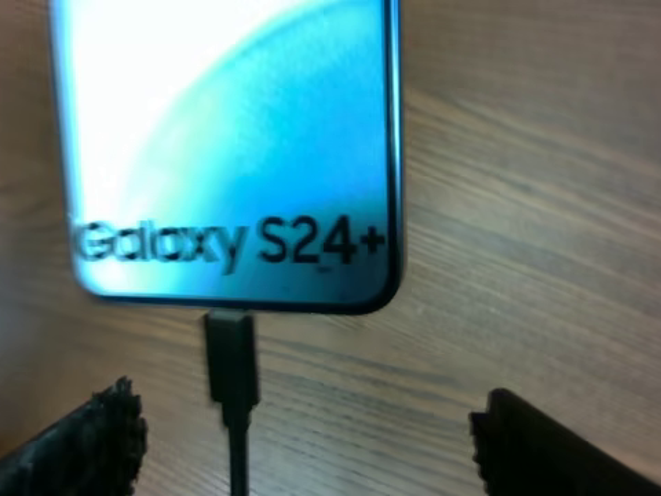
**Range to pixel (3, 338)?**
33.2 cm

**How much is the distance from pixel (550, 19) to pixel (448, 285)?**
17.7 cm

**What depth does the camera see pixel (544, 157) at?**
27.2 cm

**Nearer to camera: pixel (26, 294), or pixel (116, 164)?**
Pixel (116, 164)

**What distance is pixel (448, 285) from the camera at?**
27.6 cm

**Which is more close to camera, pixel (530, 418) or pixel (550, 19)?**
Pixel (530, 418)

**Give me the direct distance from pixel (544, 157) to pixel (116, 164).**
25.3 cm

